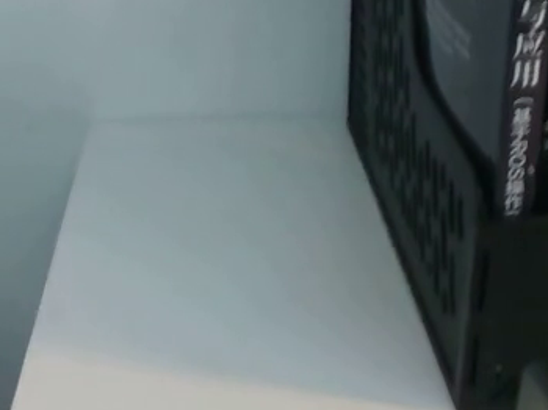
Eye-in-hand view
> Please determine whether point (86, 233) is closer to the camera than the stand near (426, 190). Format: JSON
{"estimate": false}
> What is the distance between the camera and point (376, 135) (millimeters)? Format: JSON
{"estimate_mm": 533}
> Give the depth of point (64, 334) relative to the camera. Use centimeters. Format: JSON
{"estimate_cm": 44.0}
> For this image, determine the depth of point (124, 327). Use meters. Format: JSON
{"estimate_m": 0.444}
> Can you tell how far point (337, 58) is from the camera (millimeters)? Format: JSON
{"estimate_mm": 622}
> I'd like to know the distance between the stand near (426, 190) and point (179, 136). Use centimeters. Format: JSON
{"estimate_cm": 23.1}
